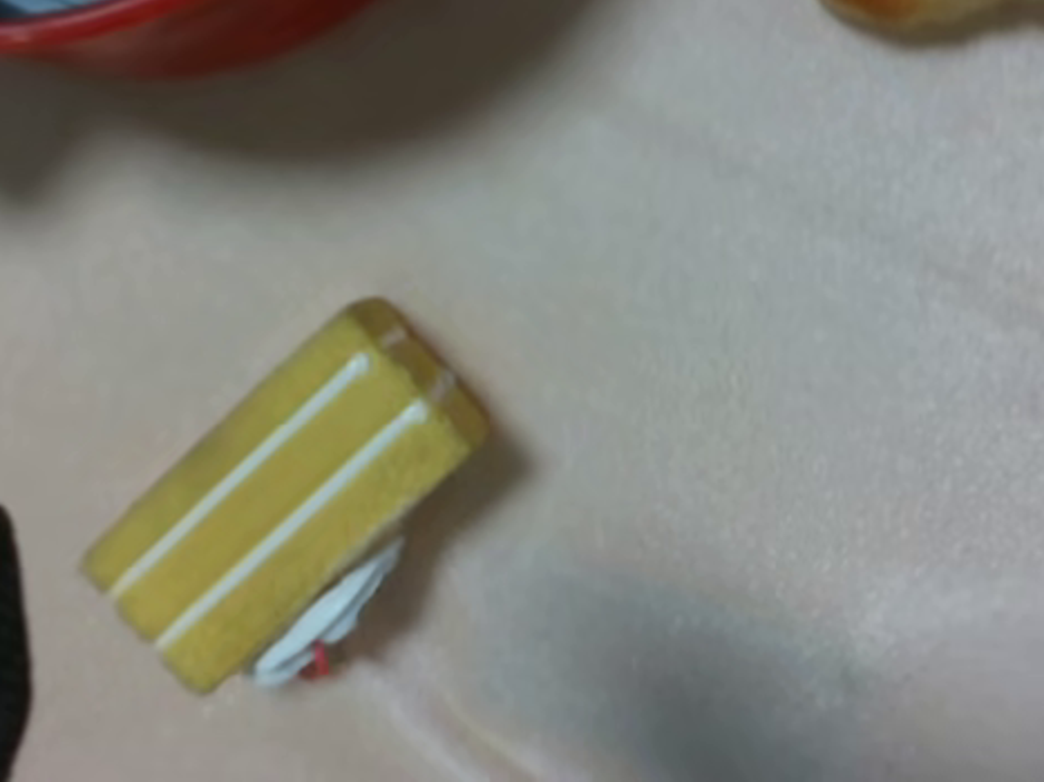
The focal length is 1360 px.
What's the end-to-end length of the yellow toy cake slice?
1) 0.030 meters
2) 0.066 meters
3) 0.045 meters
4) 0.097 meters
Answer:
2) 0.066 meters
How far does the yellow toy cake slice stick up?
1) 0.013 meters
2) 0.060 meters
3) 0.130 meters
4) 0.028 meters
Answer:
4) 0.028 meters
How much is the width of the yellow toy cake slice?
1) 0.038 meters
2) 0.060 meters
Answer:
1) 0.038 meters
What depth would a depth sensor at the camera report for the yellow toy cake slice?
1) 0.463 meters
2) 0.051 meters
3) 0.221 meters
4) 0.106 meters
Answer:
3) 0.221 meters
